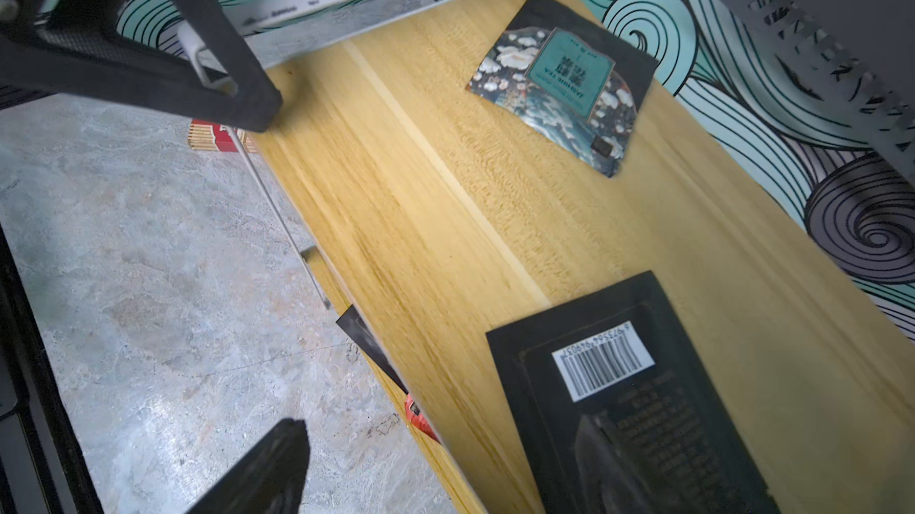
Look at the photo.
Which of the teal flowered tea bag at pixel 561,91 or the black barcode tea bag at pixel 628,387 is nearest the gripper's fingertips?
(a) the black barcode tea bag
(b) the teal flowered tea bag
=> (a)
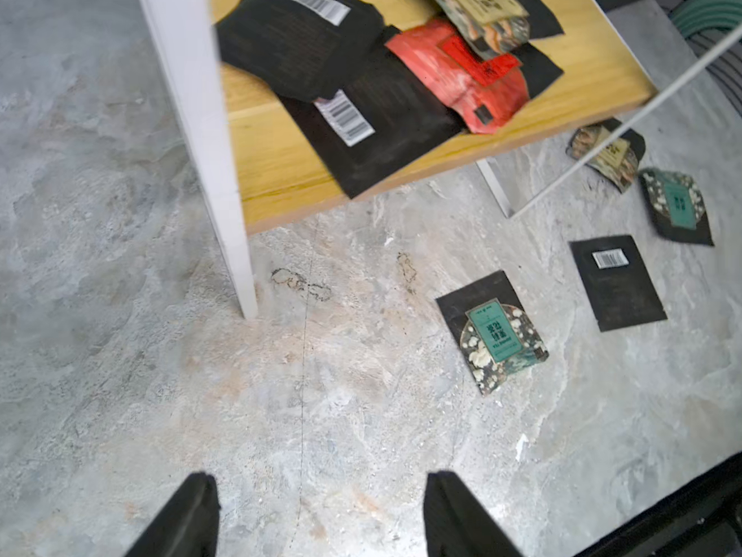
Which of the tea bags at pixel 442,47 or the black sachet is nearest the gripper's fingertips?
(a) the black sachet
(b) the tea bags
=> (a)
